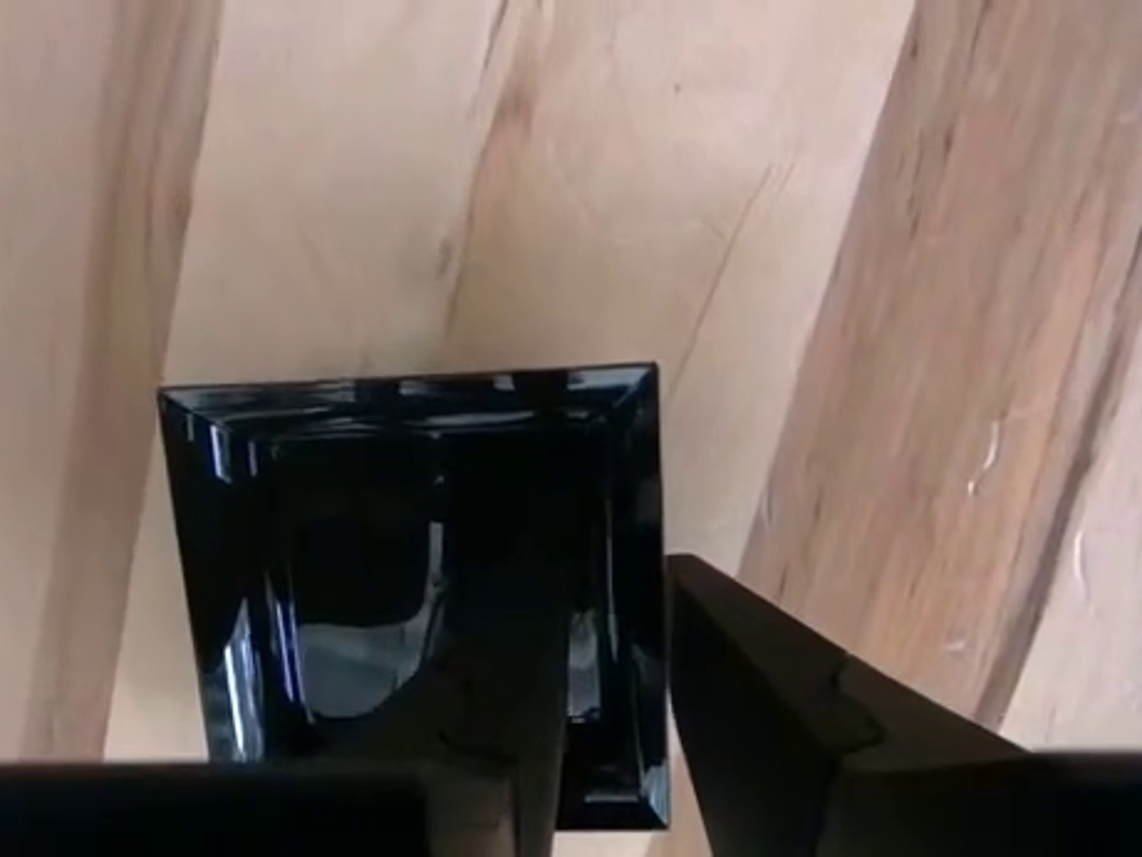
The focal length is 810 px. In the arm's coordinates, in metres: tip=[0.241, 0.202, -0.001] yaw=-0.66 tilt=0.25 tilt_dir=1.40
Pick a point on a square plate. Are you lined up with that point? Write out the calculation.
Square plate: pixel (422, 583)
Where the gripper would land: (623, 582)
Offset right in the picture ~ -0.026 m
Offset up in the picture ~ 0.001 m
Picture right, in the arm's axes = (cos(yaw), sin(yaw)) = (cos(-0.66), sin(-0.66)) = (0.790, -0.613)
Picture up, in the arm's axes = (-sin(yaw), cos(yaw)) = (0.613, 0.790)
Move = offset right * picture right + offset up * picture up = -0.026 * (0.790, -0.613) + 0.001 * (0.613, 0.790) = (-0.020, 0.017) m
Goal = tip + move = (0.241, 0.202) + (-0.020, 0.017) = (0.221, 0.219) m
Length of the move = sqrt((-0.020)**2 + 0.017**2) = 0.026 m
Lined up (within 0.02 m)? 0.026 >= 0.02, so no
